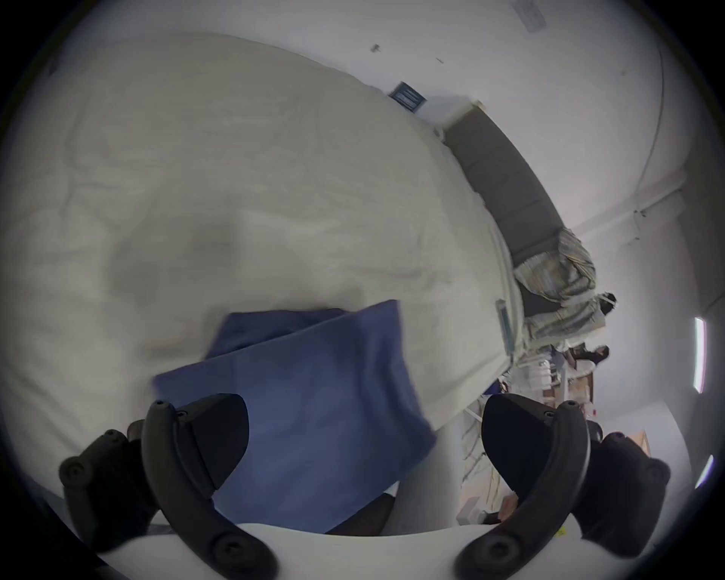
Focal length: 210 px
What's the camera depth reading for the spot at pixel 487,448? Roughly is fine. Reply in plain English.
Looking through the camera, the spot at pixel 487,448 is about 6cm away.
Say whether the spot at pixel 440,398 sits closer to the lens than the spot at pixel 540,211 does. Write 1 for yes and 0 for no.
1
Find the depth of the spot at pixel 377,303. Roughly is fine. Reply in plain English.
The spot at pixel 377,303 is at a depth of 26cm.
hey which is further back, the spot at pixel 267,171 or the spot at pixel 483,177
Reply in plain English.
Of the spot at pixel 267,171 and the spot at pixel 483,177, the more distant from the viewpoint is the spot at pixel 483,177.
